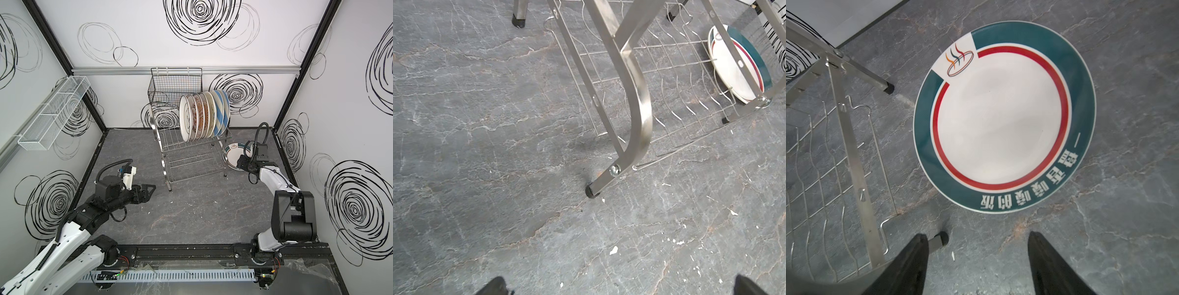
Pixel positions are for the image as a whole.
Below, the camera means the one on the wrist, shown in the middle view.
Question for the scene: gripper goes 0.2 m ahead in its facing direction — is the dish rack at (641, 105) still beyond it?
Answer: No.
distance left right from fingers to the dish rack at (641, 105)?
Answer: 1.5 cm to the right to line up with the dish rack at (641, 105).
